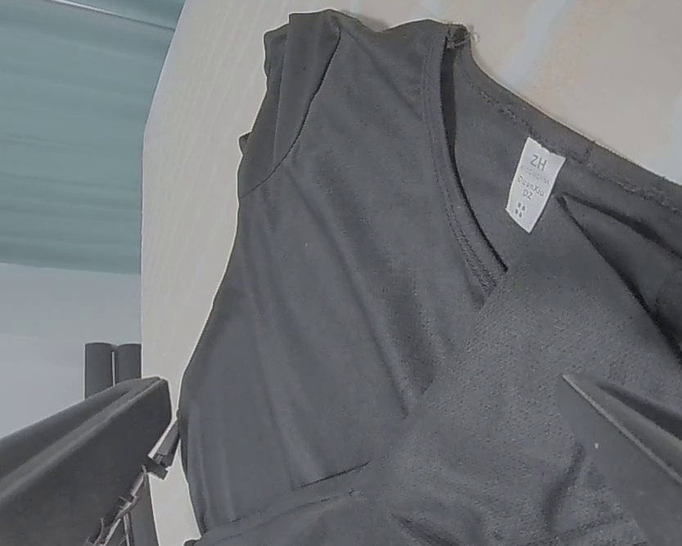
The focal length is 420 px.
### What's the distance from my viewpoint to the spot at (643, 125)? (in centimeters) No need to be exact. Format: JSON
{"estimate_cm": 12}

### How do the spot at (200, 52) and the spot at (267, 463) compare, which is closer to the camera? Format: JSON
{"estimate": "spot at (267, 463)"}

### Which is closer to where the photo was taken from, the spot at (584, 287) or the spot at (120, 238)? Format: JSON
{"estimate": "spot at (584, 287)"}

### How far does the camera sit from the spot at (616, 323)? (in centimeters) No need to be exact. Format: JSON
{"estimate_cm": 12}

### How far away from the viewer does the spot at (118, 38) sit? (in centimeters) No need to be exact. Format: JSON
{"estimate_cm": 133}

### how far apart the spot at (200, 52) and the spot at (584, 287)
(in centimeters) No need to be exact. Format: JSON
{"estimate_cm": 79}

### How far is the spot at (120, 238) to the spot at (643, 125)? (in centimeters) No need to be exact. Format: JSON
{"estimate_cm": 260}

